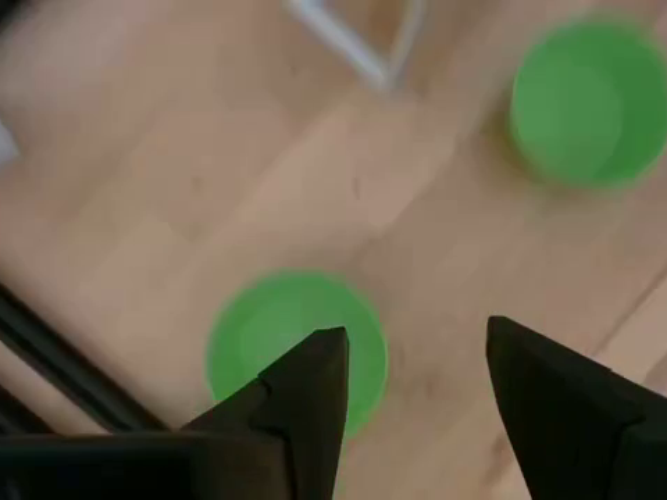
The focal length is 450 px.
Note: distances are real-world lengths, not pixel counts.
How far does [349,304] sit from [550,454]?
272 mm

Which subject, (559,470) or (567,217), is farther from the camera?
(567,217)

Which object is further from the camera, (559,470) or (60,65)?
(60,65)

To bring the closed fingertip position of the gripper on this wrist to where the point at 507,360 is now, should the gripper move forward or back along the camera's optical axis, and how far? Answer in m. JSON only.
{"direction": "back", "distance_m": 0.019}

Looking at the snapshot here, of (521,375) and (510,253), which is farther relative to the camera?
(510,253)

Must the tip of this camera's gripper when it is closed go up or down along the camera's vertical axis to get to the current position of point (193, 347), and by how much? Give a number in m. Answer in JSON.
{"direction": "down", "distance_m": 0.054}

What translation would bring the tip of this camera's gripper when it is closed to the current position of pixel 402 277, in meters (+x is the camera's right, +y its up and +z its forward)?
(0.035, -0.001, 0.246)

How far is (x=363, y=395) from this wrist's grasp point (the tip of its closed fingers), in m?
0.241

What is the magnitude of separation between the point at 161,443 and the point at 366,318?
1.017 feet

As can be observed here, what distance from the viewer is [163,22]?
13.98 inches

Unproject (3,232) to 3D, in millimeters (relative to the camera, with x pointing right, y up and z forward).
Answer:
(-242, 13, 350)

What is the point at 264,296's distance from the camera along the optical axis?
34.5 centimetres

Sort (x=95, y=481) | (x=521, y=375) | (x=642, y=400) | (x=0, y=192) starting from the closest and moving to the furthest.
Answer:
(x=95, y=481), (x=642, y=400), (x=521, y=375), (x=0, y=192)

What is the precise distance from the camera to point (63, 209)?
0.351 meters

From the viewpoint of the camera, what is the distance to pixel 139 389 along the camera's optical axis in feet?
1.147

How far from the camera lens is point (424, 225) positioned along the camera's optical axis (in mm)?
356

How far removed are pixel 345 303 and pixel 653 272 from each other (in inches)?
10.46

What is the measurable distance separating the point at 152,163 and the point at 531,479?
1.119 ft

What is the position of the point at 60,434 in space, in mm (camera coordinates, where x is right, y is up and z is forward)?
(-195, -132, 336)

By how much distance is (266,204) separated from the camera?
1.162 ft

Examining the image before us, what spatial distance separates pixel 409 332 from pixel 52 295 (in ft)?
0.887

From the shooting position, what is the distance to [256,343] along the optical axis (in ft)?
1.110

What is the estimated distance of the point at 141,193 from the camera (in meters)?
0.353

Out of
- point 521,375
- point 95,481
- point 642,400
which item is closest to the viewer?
point 95,481

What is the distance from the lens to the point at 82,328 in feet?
1.148

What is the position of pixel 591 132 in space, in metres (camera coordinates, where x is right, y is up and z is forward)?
(0.212, 0.097, 0.351)

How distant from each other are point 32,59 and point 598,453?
0.427m
